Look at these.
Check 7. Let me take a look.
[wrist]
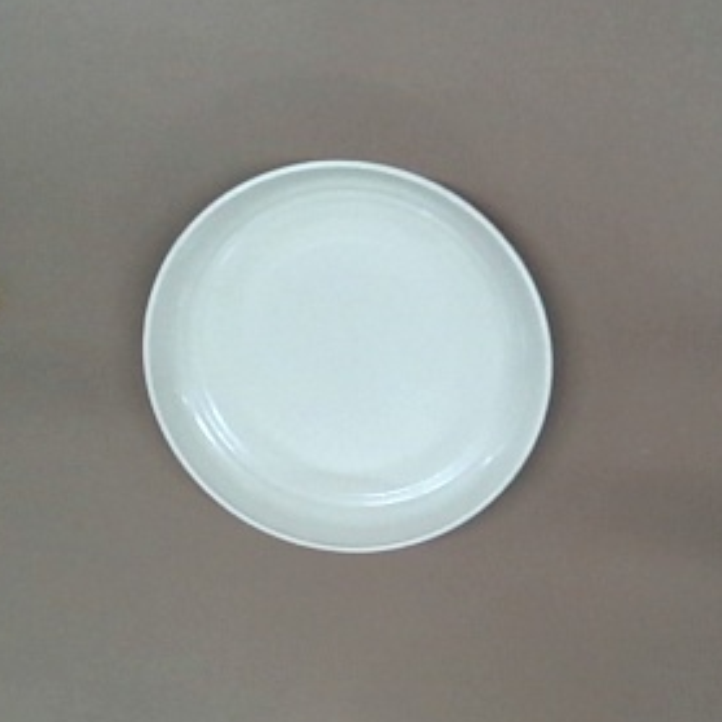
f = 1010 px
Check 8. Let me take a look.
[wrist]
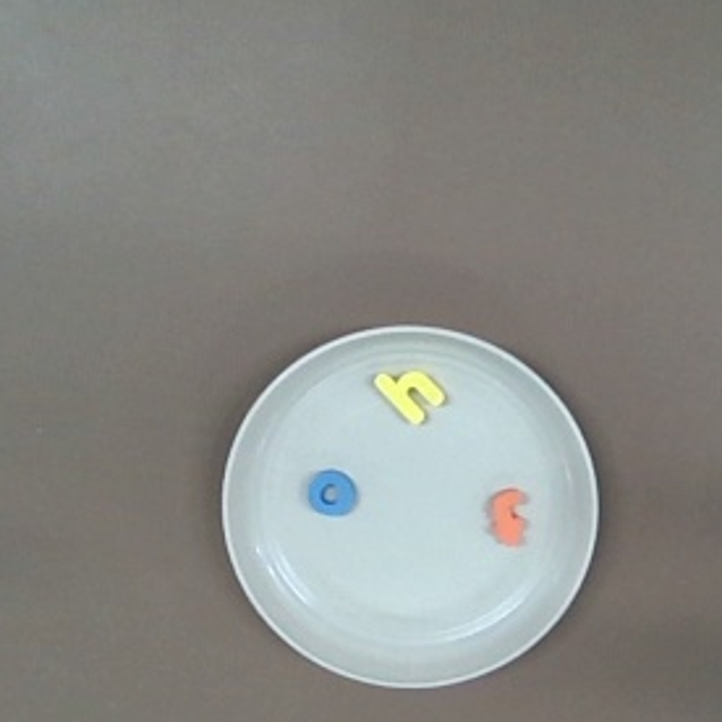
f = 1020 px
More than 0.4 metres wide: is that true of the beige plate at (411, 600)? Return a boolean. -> false
